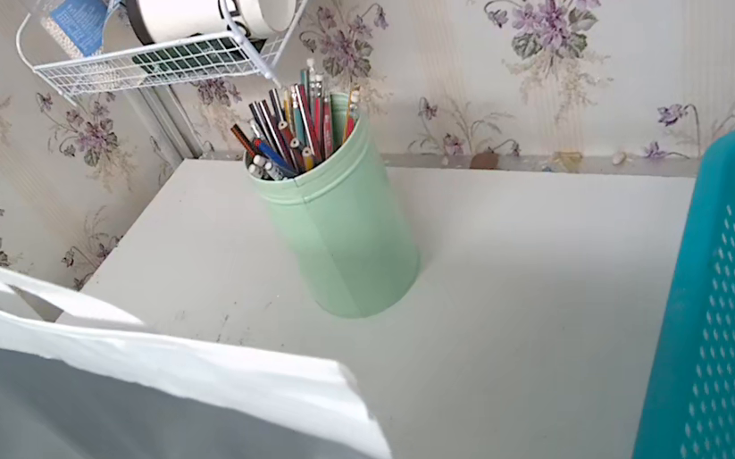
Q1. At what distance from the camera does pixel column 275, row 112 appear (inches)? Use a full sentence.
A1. The range from the camera to pixel column 275, row 112 is 20.2 in.

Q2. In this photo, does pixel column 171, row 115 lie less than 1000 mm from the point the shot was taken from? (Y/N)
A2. Y

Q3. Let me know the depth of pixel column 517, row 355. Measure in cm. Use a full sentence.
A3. From the lens, pixel column 517, row 355 is about 47.3 cm away.

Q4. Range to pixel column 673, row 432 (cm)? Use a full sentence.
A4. From the viewpoint of this photo, pixel column 673, row 432 is 30.1 cm away.

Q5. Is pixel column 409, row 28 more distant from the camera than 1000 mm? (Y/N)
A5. N

